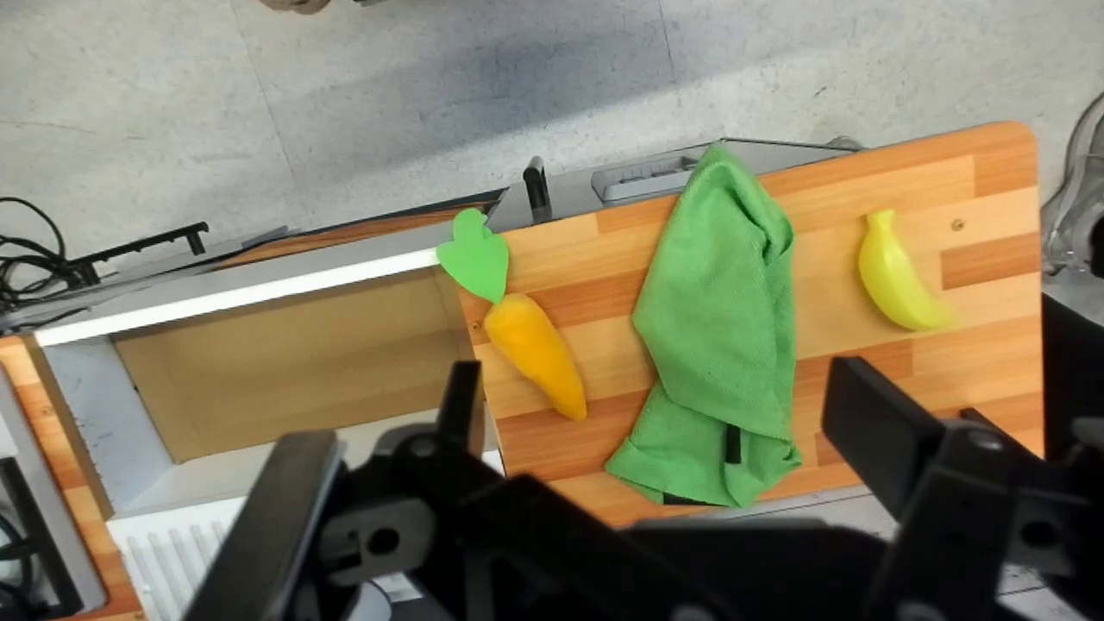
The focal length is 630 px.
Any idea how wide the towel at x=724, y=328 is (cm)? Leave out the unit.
11.7

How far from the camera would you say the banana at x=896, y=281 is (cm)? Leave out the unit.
42.3

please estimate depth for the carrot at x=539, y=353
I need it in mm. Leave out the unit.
442

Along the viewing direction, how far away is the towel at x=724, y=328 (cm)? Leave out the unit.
44.4

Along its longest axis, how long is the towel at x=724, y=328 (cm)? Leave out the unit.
24.7

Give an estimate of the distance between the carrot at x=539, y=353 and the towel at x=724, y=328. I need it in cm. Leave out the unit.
13.1

